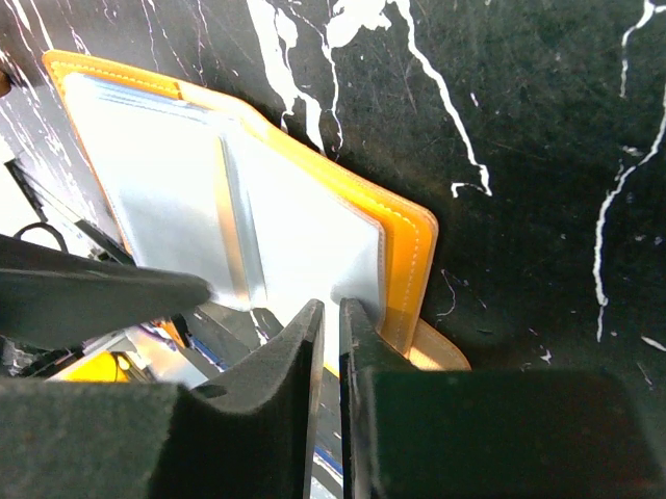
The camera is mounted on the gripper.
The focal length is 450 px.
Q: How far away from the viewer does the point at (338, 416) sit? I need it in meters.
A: Approx. 0.235 meters
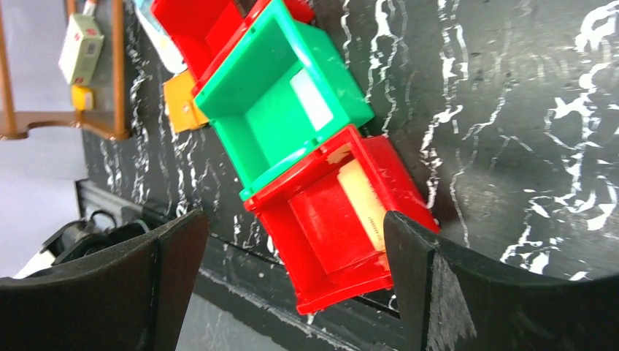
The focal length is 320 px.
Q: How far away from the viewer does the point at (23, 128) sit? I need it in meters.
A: Approx. 0.508 meters
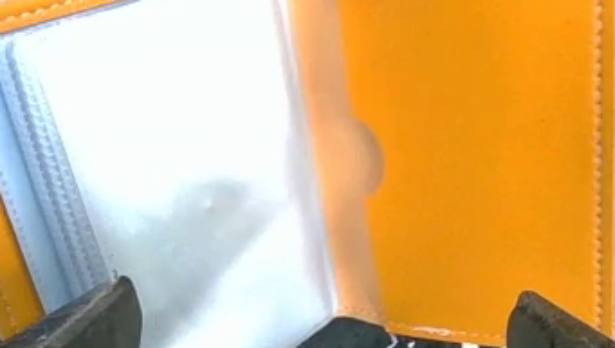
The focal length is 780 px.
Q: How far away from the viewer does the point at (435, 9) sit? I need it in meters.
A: Approx. 0.163 meters
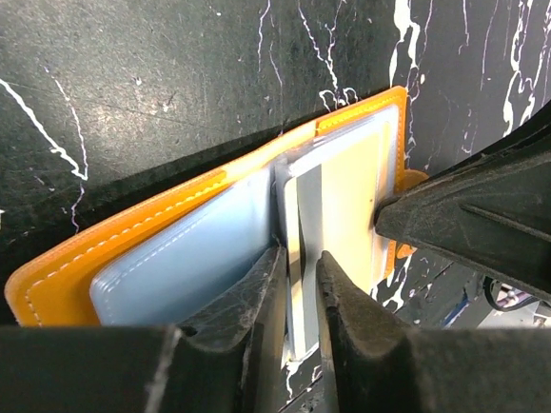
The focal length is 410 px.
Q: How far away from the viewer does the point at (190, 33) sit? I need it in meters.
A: Approx. 0.107 meters
